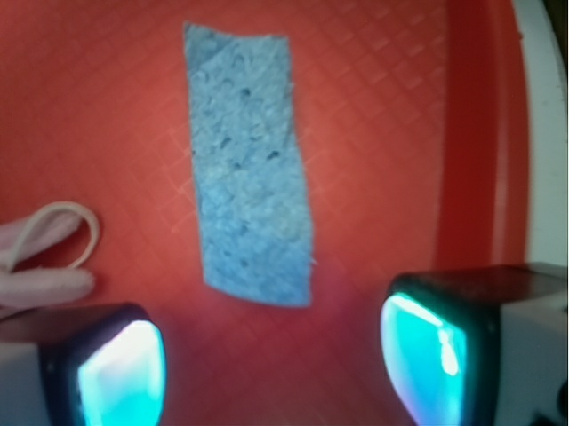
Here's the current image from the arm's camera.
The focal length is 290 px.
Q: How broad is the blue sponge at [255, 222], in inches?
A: 0.9 inches
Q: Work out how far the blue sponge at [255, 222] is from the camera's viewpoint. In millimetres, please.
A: 63 millimetres
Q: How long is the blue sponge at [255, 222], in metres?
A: 0.061 metres
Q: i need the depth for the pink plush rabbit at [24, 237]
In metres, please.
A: 0.070 metres
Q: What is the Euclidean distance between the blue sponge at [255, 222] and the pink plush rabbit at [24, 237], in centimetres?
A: 6.0 centimetres
